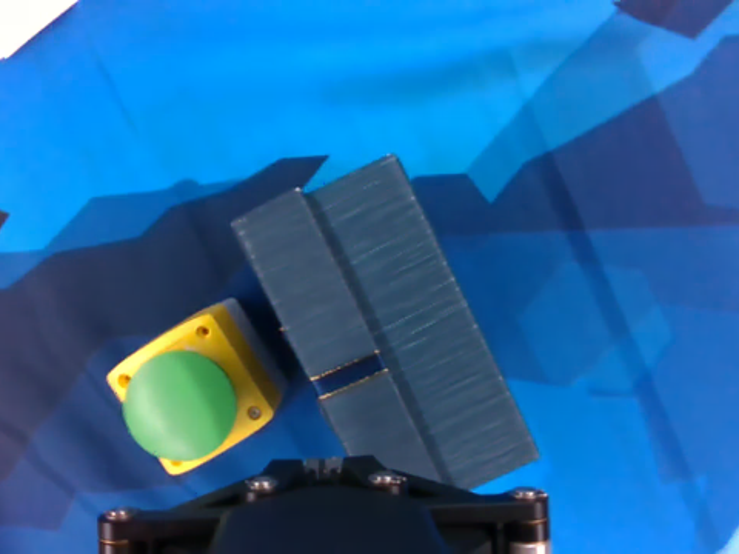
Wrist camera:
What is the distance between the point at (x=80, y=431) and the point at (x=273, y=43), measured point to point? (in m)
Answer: 0.28 m.
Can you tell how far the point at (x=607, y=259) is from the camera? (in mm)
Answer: 433 mm.
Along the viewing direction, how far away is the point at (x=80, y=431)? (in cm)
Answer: 46 cm.
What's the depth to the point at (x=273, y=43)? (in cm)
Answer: 42 cm.
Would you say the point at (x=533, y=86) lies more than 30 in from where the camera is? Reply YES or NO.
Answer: NO.
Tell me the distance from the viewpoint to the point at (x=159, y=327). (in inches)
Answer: 18 in.
